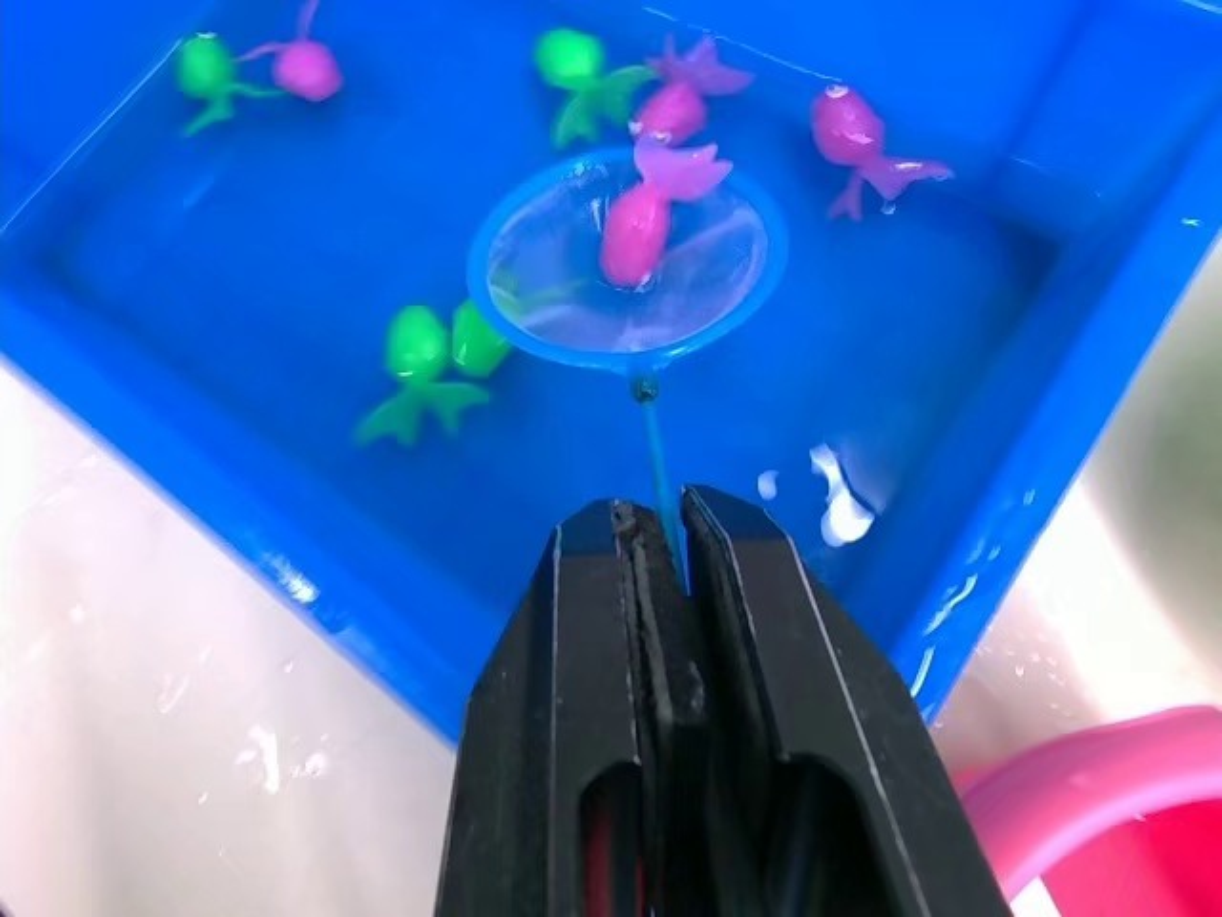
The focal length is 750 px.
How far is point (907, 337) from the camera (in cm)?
19.7
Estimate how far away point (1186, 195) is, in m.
0.141
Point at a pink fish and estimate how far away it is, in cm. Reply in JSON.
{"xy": [636, 232], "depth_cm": 17.5}
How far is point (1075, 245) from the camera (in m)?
0.190
